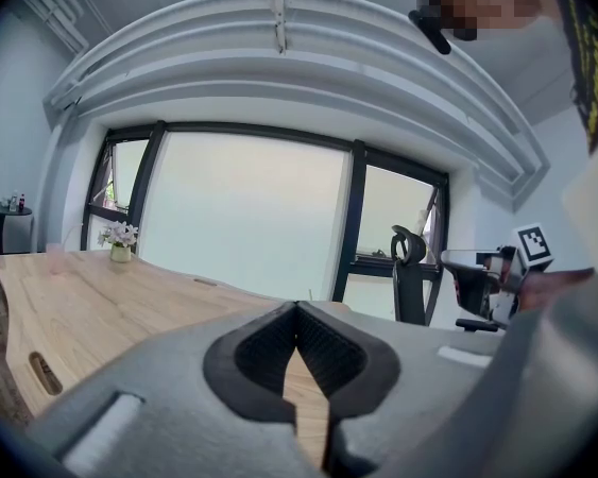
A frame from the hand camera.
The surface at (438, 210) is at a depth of 115.1 cm.
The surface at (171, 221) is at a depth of 102.9 cm.
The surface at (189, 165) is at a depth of 102.2 cm.
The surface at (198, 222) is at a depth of 104.6 cm.
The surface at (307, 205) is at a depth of 109.9 cm.
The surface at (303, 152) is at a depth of 108.2 cm.
